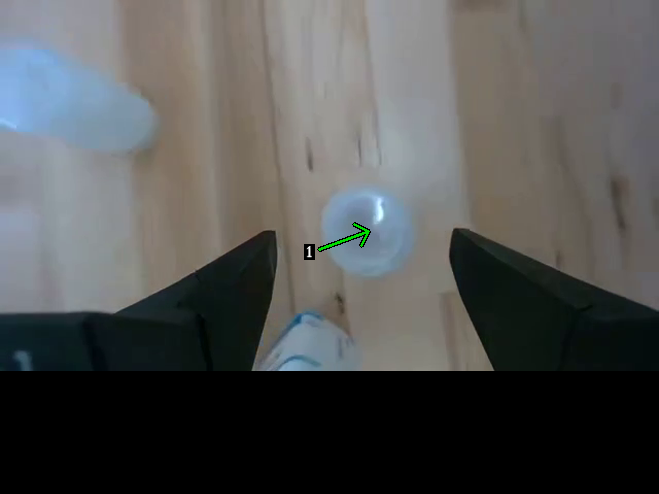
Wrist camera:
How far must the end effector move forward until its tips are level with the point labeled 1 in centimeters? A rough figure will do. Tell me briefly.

Close to 6 cm.

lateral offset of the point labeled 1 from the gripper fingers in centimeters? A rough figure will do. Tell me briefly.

Maybe 1 cm right.

